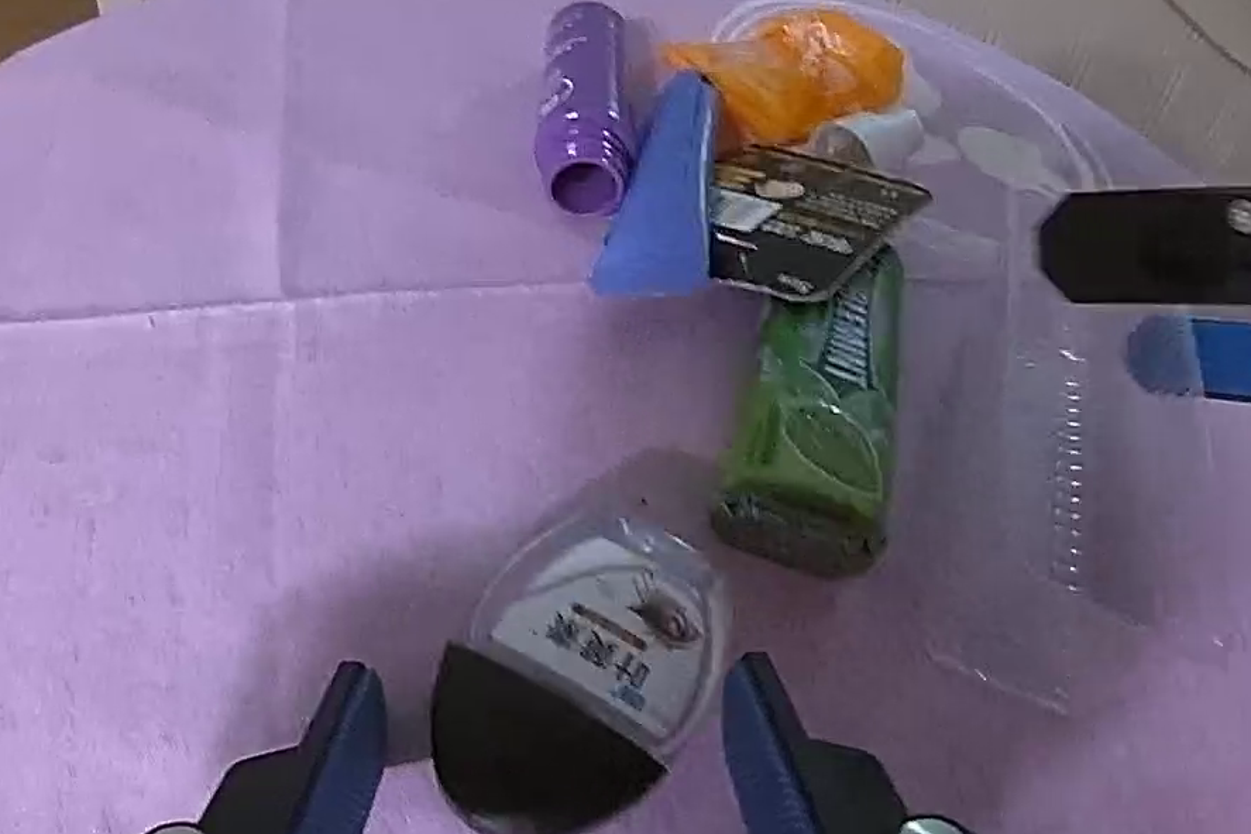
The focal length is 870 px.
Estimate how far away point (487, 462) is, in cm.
15.9
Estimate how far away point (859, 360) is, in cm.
15.7
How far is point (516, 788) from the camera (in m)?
0.113
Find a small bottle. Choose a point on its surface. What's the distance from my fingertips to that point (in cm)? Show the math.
Where the fingertips would meet: at (553, 692), depth ≈ 13.1 cm
Small bottle: at (586, 144), depth ≈ 19.1 cm
Forward = object depth - fingertip depth = 19.1 - 13.1 = 6.0 cm
Right of the fingertips ≈ 0.7 cm
Down from the fingertips ≈ -10.9 cm
Straight-line distance = √(forward² + right² + down²) = √(6.0² + 0.7² + (-10.9)²) = 12.5 cm
